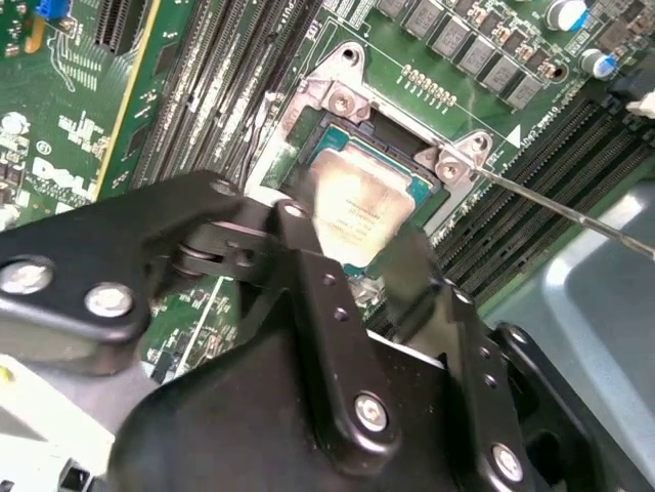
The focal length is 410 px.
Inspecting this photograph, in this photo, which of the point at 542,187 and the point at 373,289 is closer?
the point at 542,187

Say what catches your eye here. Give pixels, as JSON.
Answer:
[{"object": "thin lever wire", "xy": [553, 205]}]

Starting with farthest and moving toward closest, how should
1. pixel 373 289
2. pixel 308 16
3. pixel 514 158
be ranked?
pixel 373 289, pixel 514 158, pixel 308 16

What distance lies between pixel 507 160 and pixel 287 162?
82 mm

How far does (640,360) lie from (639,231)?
51 millimetres

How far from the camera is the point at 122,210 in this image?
0.081 meters

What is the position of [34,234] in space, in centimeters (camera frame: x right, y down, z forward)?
(-4.7, -0.2, 6.5)

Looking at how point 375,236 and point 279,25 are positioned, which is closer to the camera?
point 279,25

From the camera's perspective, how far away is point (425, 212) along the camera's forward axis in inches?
6.44

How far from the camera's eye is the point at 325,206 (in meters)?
0.155

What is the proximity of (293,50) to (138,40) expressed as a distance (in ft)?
0.169

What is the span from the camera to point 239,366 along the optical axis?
6.6cm

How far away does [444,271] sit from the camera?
0.179m

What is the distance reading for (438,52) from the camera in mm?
127

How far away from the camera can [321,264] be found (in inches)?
3.54

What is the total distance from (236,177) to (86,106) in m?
0.058

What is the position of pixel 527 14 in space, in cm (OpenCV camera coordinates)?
(6.2, -7.0, 12.4)

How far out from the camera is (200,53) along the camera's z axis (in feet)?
0.428
